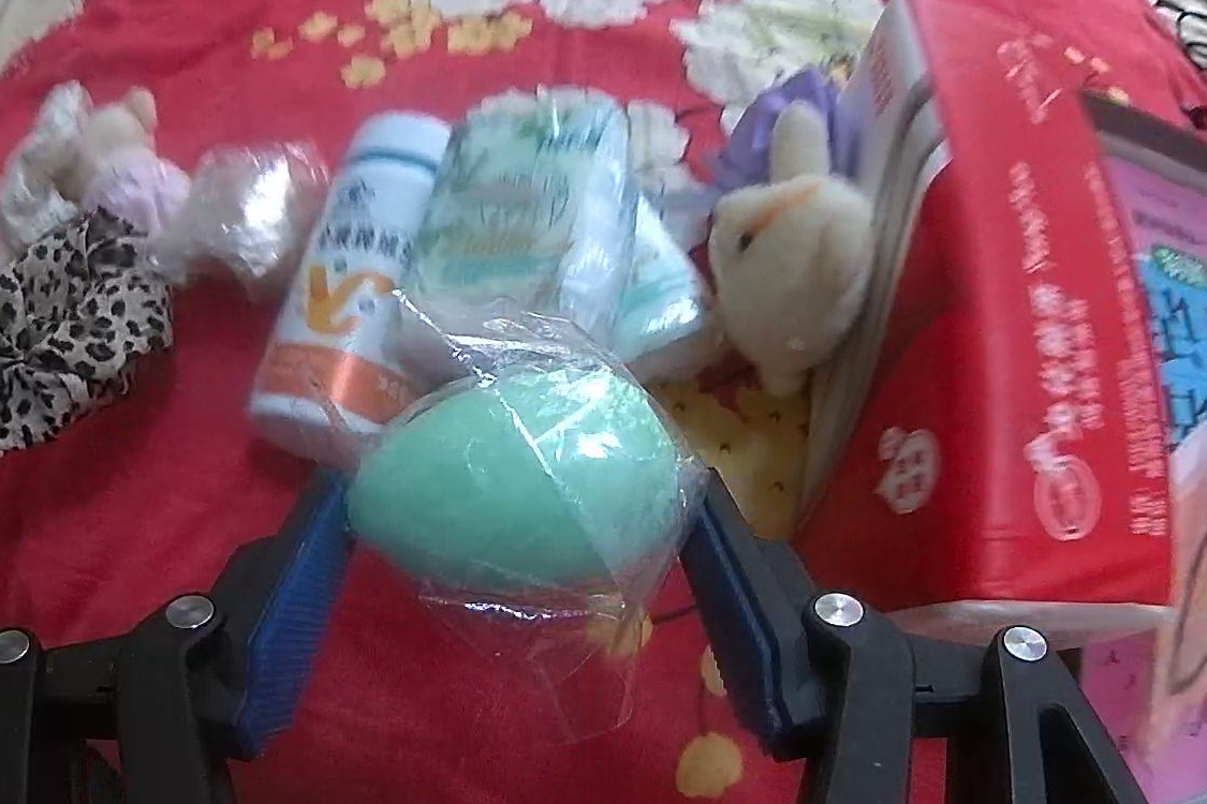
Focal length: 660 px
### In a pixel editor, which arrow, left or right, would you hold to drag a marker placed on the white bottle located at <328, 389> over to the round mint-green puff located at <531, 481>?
right

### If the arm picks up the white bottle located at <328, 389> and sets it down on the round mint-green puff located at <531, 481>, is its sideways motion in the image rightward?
yes

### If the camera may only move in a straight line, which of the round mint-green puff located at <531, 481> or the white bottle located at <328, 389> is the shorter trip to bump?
the round mint-green puff

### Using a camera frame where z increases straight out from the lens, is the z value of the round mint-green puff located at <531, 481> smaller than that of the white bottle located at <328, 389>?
yes

